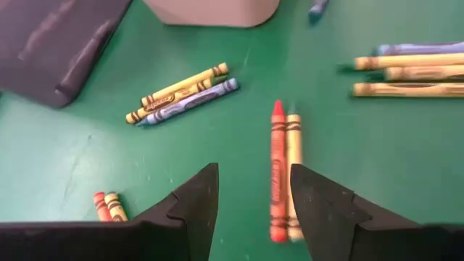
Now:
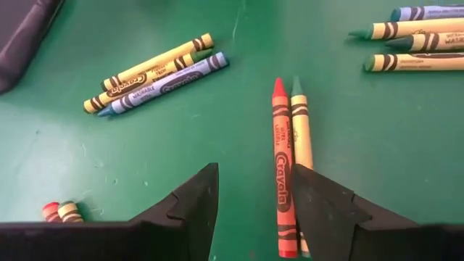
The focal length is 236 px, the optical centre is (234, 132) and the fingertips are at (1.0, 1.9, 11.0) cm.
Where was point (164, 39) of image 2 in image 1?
[189, 65]
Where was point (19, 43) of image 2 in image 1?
[80, 68]
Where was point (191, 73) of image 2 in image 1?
[209, 94]
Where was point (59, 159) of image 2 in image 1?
[106, 159]
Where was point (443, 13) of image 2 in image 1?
[416, 50]
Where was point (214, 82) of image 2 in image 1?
[227, 102]
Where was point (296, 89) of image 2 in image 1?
[291, 109]
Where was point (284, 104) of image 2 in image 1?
[281, 121]
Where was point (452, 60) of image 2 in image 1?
[422, 89]
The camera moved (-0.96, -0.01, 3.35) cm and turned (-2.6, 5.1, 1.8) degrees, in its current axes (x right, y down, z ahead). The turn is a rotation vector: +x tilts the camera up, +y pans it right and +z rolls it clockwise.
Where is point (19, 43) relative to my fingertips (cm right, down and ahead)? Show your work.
In image 1: (80, 68)
Lens distortion: small
With the camera's turn undone = (80, 68) rotated by (2.6, -5.1, -1.8) degrees = (43, 57)
Disparity in x = 43 - 19 = 24 px
Pixels from centre = 43 - 234 = -191 px
Depth = (focal length * move right - pixels from centre * move ahead) / disparity = (236 * (-0.96) - (-191) * 3.35) / 24 = (-226.56 - (-639.85)) / 24 = 413.29 / 24 = 17.2 cm
Right of the camera: about -15.8 cm
Down from the camera: about -6.6 cm
Offset = (right, down, depth) - fingertips = (-15.8, -6.6, 17.2) - (1.0, 1.9, 11.0) = (-16.8, -8.5, 6.2) cm
Is that point where the fingertips would close? no
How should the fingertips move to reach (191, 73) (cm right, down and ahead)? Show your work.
In image 1: (209, 94)
Lens distortion: small, but there's too little parallax to triangulate reliably
Depth by eye: about 14.4 cm
Right of the camera = (x - centre x) * depth / focal length = (191 - 234) * 14.4 / 236 = -2.6 cm
Down from the camera = (y - centre y) * depth / focal length = (73 - 132) * 14.4 / 236 = -3.6 cm
Offset = (right, down, depth) - fingertips = (-2.6, -3.6, 14.4) - (1.0, 1.9, 11.0) = (-3.6, -5.5, 3.4) cm
Is that point where the fingertips would close? no
